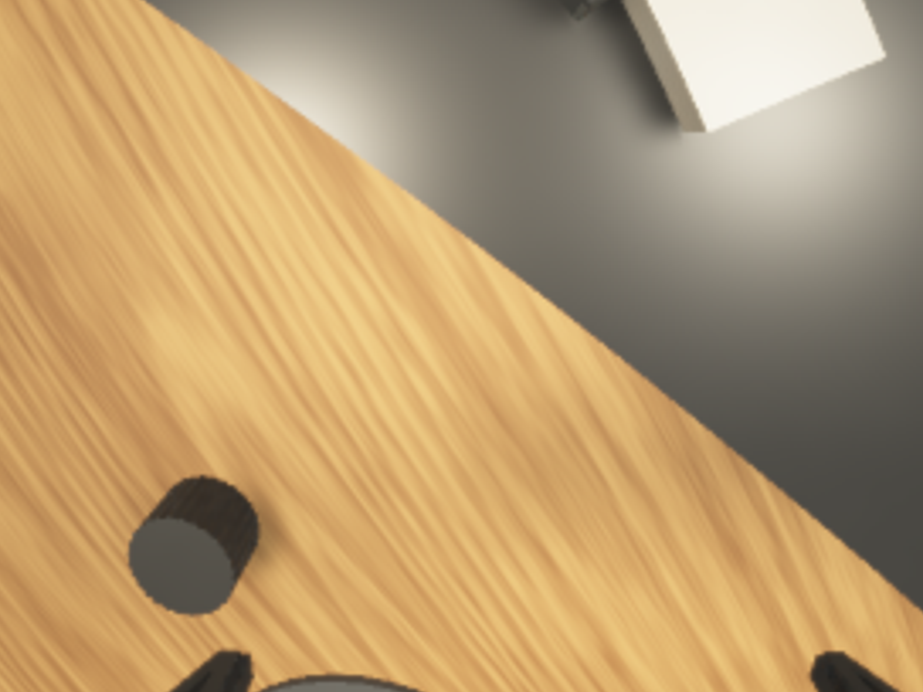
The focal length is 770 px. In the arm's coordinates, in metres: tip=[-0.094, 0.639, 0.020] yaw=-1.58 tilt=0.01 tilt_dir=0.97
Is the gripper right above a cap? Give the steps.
Cap: at (195, 547)
Spot straight below the gripper: (516, 417)
Offset right in the picture ≈ -0.079 m
Offset up in the picture ≈ -0.028 m
Picture right, in the arm's axes = (cos(yaw), sin(yaw)) = (cos(-1.58), sin(-1.58)) = (-0.009, -1.000)
Picture up, in the arm's axes = (-sin(yaw), cos(yaw)) = (1.000, -0.009)
Move = offset right × picture right + offset up × picture up = -0.079 × (-0.009, -1.000) + (-0.028) × (1.000, -0.009) = (-0.027, 0.079) m
Target = tip + move = (-0.094, 0.639) + (-0.027, 0.079) = (-0.121, 0.718) m
Length of the move = √((-0.027)² + 0.079²) = 0.083 m
Lined up (within 0.02 m)? 0.083 ≥ 0.02, so no
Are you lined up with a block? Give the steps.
Block: at (755, 25)
Spot straight below the gripper: (516, 417)
Offset right in the picture ≈ 0.047 m
Offset up in the picture ≈ 0.097 m
Picture right, in the arm's axes = (cos(yaw), sin(yaw)) = (cos(-1.58), sin(-1.58)) = (-0.009, -1.000)
Picture up, in the arm's axes = (-sin(yaw), cos(yaw)) = (1.000, -0.009)
Move = offset right × picture right + offset up × picture up = 0.047 × (-0.009, -1.000) + 0.097 × (1.000, -0.009) = (0.097, -0.048) m
Target = tip + move = (-0.094, 0.639) + (0.097, -0.048) = (0.003, 0.591) m
Length of the move = √(0.097² + (-0.048)²) = 0.108 m
Lined up (within 0.02 m)? 0.108 ≥ 0.02, so no
